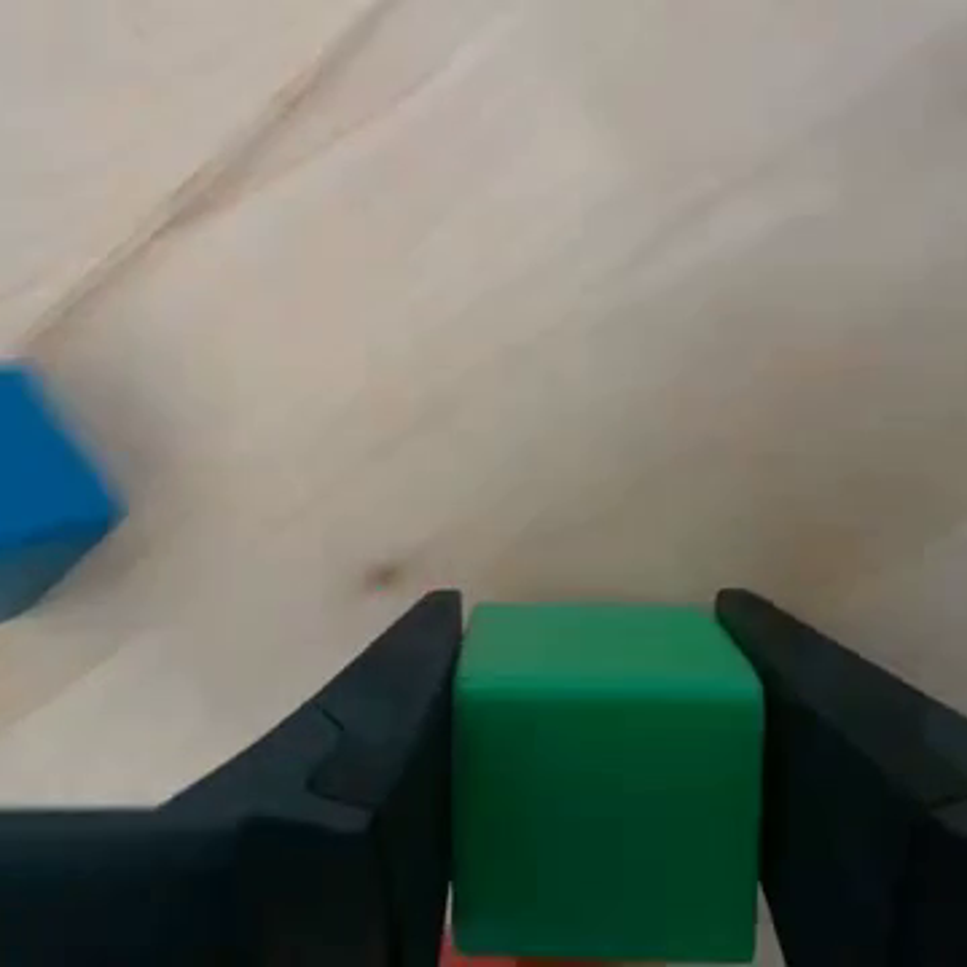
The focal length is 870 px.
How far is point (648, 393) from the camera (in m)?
0.102
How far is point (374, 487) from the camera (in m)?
0.112
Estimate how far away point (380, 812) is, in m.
0.061
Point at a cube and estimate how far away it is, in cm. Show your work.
Position in the image: (605, 688)
Edges: (455, 778), (759, 785)
Size in the image = √((759 - 455)² + (785 - 778)²) = 304 px
Physical size ≈ 2.8 cm
Depth = focal length · physical size / size in the image = 870 · 2.8 / 304 = 8.0 cm
